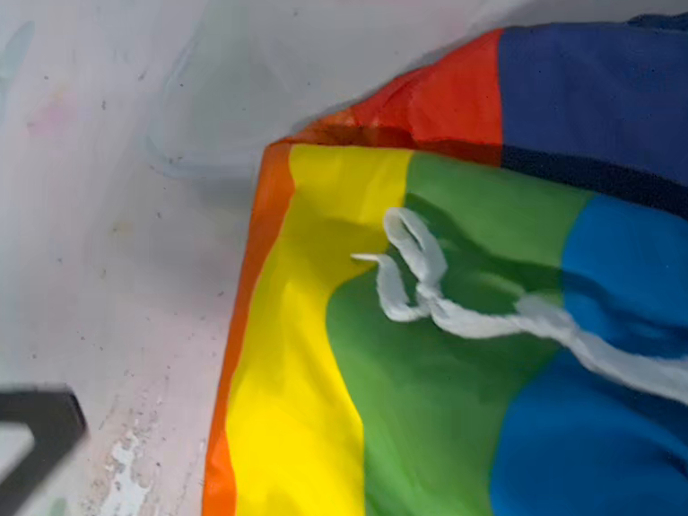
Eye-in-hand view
### What depth does the camera see the spot at (x=363, y=321) at? Answer in a sentence.
The image puts the spot at (x=363, y=321) at a depth of 18.4 centimetres.

### How far off is the spot at (x=605, y=218) from whoever took this picture? Answer in a sentence.
Along the camera's viewing axis, the spot at (x=605, y=218) is 15.2 centimetres out.

### How far away does the spot at (x=462, y=342) sit from the point where this was shot? Answer in a sentence.
The distance from the camera to the spot at (x=462, y=342) is 16.4 centimetres.

